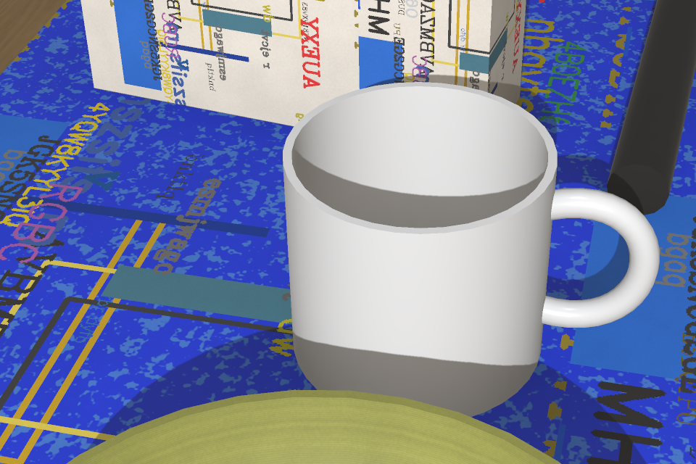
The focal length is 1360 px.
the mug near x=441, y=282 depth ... 16.7 in
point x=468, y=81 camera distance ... 22.2 in
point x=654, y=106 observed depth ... 22.5 in
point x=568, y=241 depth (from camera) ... 21.3 in
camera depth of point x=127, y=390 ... 18.8 in
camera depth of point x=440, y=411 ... 14.9 in
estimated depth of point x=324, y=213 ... 16.6 in
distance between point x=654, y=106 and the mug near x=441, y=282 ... 7.6 in
